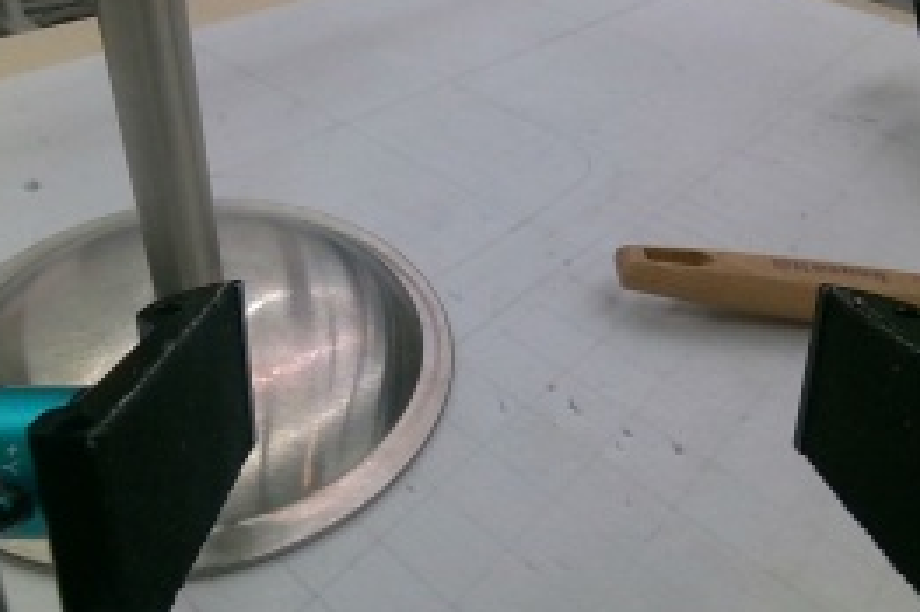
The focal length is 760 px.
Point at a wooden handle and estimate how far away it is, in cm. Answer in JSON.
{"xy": [743, 281], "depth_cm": 24.0}
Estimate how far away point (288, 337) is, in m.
0.228
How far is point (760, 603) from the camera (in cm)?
17.2
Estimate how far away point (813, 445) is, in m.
0.100
